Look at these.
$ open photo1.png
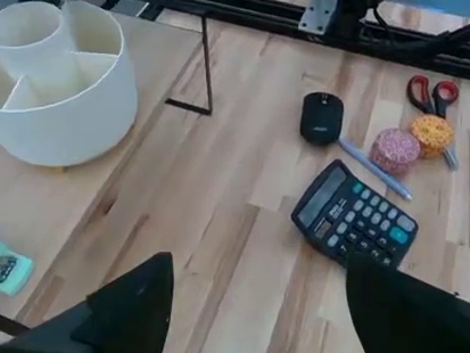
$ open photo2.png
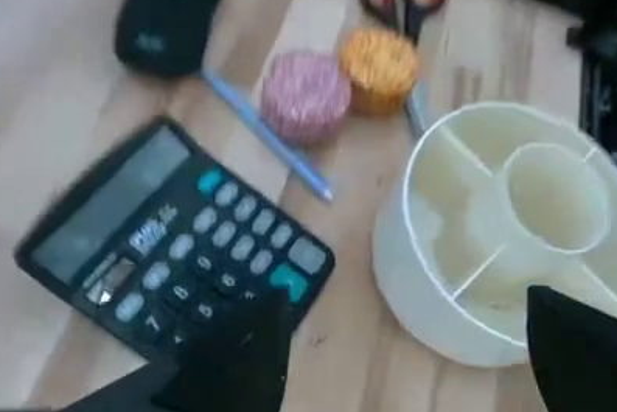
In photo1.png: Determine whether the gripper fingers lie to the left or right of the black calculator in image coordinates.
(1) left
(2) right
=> (1)
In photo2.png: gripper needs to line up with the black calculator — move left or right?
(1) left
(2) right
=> (1)
